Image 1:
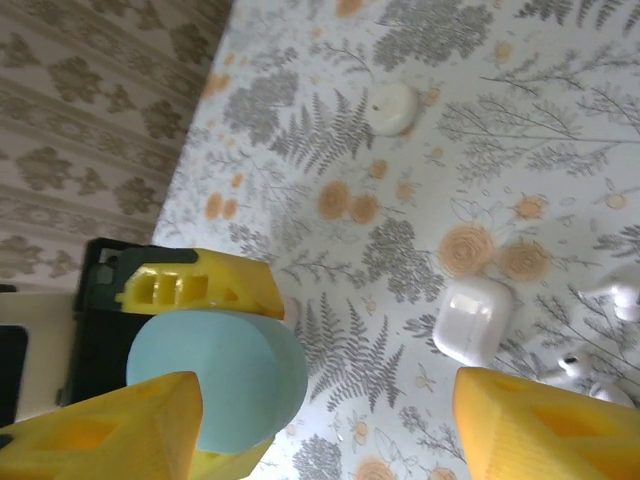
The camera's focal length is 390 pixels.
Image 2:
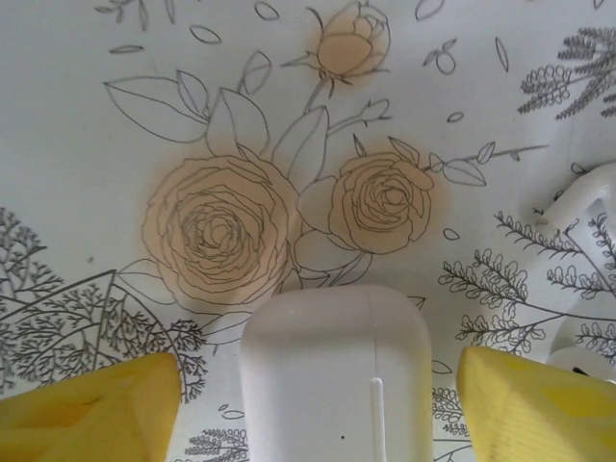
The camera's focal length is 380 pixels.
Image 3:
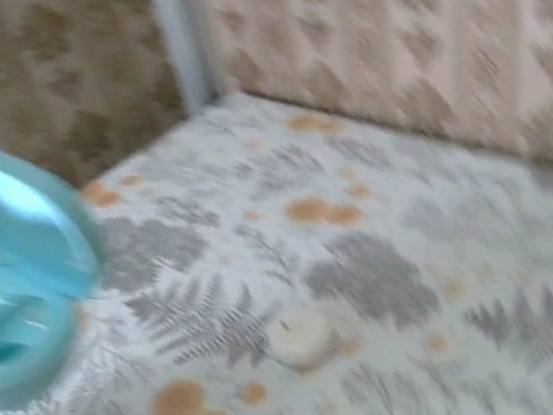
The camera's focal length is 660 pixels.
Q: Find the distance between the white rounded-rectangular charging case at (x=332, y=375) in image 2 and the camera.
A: Around 79 mm
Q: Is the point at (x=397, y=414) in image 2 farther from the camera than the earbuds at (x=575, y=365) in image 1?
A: No
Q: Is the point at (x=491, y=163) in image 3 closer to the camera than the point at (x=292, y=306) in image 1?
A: No
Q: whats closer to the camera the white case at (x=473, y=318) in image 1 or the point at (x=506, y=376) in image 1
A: The point at (x=506, y=376) in image 1
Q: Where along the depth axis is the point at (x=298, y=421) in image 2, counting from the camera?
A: Around 80 mm
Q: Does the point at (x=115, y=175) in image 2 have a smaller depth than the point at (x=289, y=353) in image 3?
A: Yes
